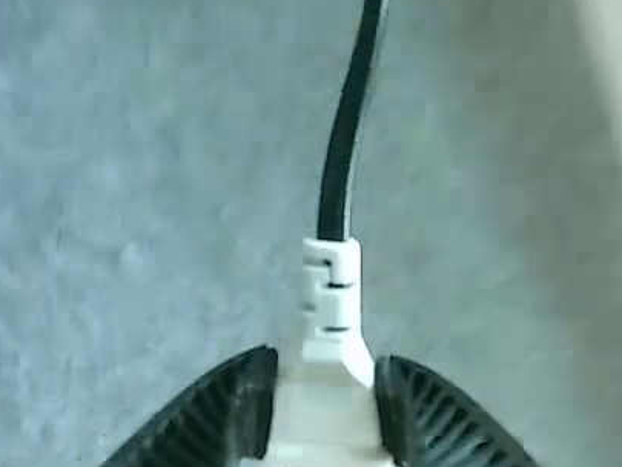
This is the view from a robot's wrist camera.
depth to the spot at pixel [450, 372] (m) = 0.368
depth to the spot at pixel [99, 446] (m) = 0.276
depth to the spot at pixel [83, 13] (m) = 0.259
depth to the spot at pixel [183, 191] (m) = 0.284
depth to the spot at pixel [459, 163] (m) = 0.358
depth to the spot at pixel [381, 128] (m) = 0.331
